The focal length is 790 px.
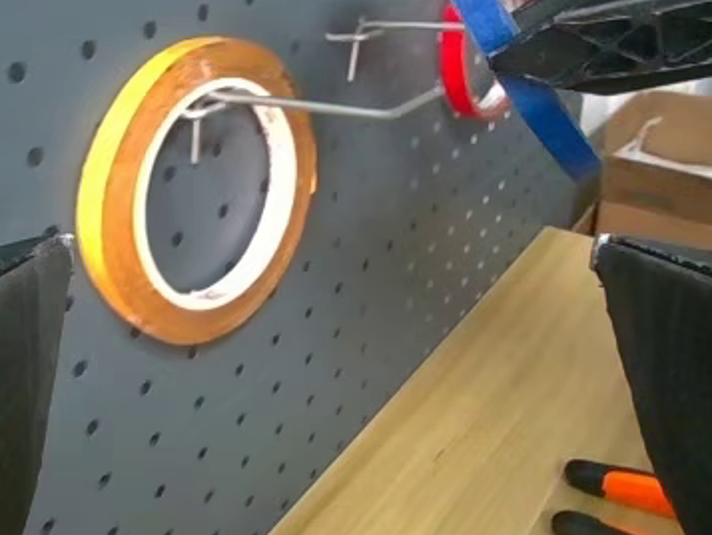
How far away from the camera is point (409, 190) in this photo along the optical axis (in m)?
0.398

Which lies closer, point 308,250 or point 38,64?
point 38,64

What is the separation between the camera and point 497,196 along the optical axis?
1.647 ft

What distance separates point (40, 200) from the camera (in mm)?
212

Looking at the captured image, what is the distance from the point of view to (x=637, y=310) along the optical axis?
0.336ft

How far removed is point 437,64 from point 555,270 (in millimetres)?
228

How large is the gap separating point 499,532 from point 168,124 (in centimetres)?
25.2

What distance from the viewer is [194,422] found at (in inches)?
11.97

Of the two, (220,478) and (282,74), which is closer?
(282,74)

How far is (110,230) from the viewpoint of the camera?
0.225 m

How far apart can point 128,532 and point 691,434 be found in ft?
0.807

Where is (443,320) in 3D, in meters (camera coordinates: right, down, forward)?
(0.051, 0.031, 0.487)

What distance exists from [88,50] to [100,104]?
0.051 ft

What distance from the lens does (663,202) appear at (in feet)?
3.427

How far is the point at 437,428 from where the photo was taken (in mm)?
437

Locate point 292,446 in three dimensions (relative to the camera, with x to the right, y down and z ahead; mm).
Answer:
(-30, 82, 374)

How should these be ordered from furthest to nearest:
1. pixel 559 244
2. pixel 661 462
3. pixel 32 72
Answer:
1. pixel 559 244
2. pixel 32 72
3. pixel 661 462

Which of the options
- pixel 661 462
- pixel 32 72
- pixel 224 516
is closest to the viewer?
pixel 661 462

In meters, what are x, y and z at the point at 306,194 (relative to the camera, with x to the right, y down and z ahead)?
(-0.020, -0.028, 0.305)

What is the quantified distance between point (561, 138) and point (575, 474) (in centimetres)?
21.2

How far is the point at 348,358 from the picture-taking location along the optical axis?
39.6 centimetres

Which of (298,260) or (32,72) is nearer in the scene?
(32,72)

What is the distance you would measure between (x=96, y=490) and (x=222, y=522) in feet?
0.286
